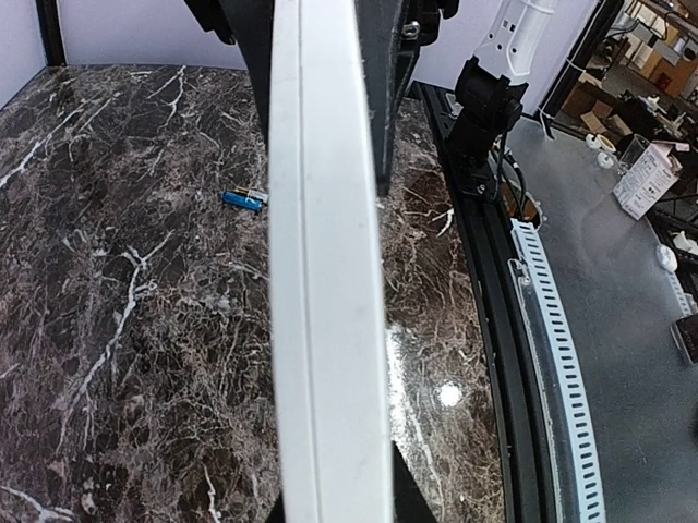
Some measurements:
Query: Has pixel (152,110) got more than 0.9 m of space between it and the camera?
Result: No
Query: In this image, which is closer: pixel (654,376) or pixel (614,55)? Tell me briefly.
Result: Going with pixel (654,376).
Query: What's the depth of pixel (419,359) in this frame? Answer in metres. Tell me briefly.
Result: The camera is 0.319 m from pixel (419,359).
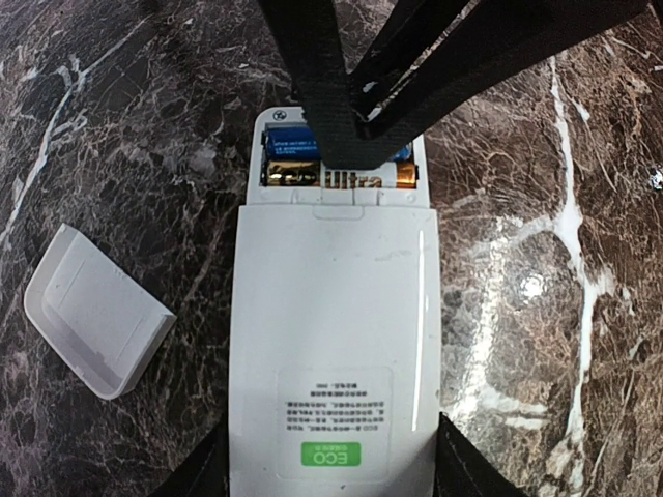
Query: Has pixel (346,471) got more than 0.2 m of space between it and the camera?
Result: No
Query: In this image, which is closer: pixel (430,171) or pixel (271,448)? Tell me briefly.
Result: Going with pixel (271,448).
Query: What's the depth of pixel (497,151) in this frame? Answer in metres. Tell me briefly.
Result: The camera is 0.114 m from pixel (497,151).
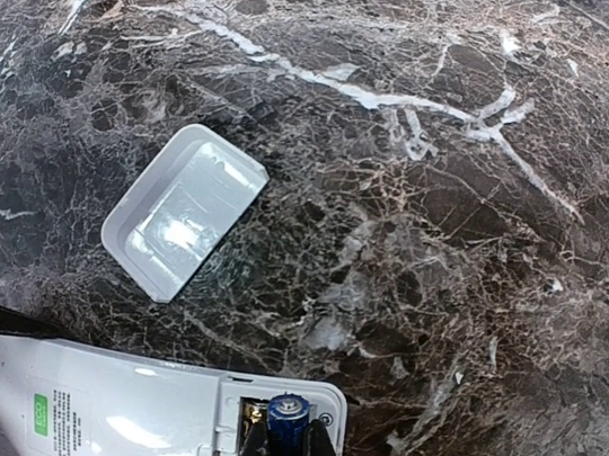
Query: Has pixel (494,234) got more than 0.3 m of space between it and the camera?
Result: No
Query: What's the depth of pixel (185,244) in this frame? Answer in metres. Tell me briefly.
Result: The camera is 0.127 m from pixel (185,244).
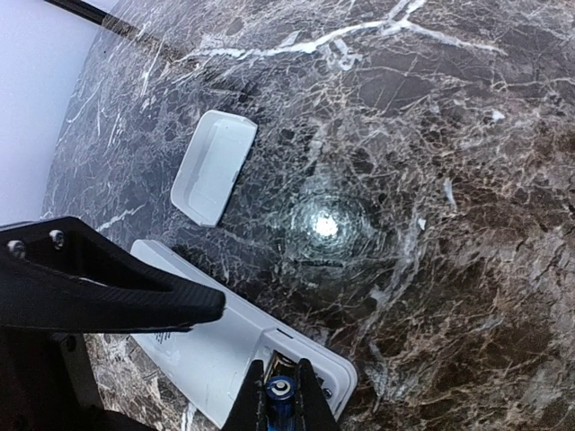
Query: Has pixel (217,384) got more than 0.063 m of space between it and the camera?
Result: Yes
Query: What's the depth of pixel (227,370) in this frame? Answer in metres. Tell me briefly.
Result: The camera is 0.109 m from pixel (227,370).
